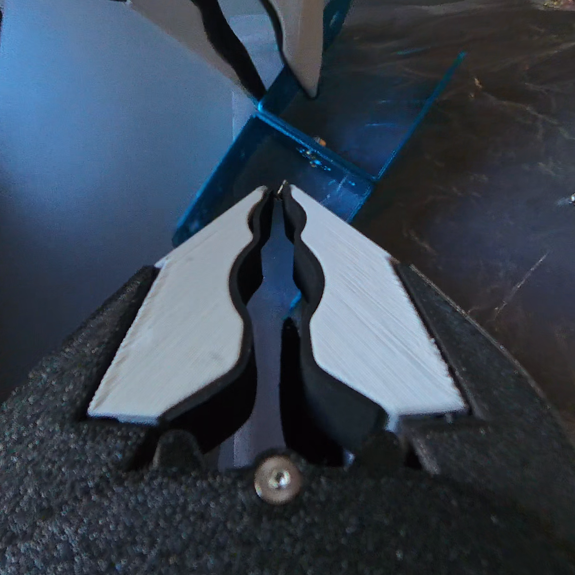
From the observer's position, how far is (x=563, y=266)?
159mm

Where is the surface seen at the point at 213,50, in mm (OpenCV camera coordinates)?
(-26, -84, 126)

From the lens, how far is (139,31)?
0.173 metres

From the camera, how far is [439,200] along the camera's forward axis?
0.534ft

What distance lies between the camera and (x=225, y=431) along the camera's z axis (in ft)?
0.259

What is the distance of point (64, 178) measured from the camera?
183 mm

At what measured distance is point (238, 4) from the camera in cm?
16.7

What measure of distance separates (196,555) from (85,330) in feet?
0.156

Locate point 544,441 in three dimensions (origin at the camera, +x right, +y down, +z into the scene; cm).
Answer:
(3.9, 2.2, 6.4)

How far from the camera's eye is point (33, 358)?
19.0 cm

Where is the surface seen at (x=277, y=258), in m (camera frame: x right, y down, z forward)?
(-0.005, -0.015, 0.173)

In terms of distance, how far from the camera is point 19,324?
0.623ft

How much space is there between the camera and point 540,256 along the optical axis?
0.160 m
